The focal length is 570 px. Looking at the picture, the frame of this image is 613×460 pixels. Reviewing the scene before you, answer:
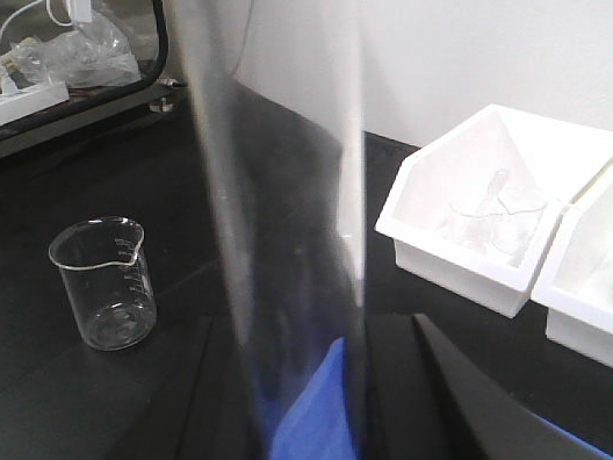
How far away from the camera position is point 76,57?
86.2cm

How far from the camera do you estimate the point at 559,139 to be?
639 millimetres

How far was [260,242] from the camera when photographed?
84 millimetres

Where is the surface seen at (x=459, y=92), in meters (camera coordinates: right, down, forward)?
(0.208, -0.188, 0.772)

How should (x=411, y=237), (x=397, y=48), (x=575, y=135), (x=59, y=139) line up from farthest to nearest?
(x=59, y=139) > (x=397, y=48) > (x=575, y=135) > (x=411, y=237)

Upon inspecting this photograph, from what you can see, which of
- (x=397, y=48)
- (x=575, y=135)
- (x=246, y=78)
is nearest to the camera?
(x=246, y=78)

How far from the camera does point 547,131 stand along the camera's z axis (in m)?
0.646

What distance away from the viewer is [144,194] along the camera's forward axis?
2.538 ft

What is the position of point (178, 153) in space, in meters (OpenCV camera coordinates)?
(-0.197, -0.117, 0.876)

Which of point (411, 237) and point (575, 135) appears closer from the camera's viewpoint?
point (411, 237)

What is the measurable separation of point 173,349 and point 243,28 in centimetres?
48.2

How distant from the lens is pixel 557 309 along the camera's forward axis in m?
0.465

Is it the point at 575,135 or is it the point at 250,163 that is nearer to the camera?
the point at 250,163

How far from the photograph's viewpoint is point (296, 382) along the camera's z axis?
9.2 centimetres

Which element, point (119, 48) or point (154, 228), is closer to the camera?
point (154, 228)

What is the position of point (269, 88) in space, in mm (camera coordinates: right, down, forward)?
(-5, -19, 78)

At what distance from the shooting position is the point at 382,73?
844mm

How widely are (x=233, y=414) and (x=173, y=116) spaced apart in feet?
3.168

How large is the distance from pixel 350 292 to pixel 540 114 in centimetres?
69.6

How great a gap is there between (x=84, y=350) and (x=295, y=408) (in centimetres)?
48.8

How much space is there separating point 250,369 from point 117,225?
0.470 m

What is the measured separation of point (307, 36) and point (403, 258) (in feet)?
1.746

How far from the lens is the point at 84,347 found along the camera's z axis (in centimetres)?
53.3
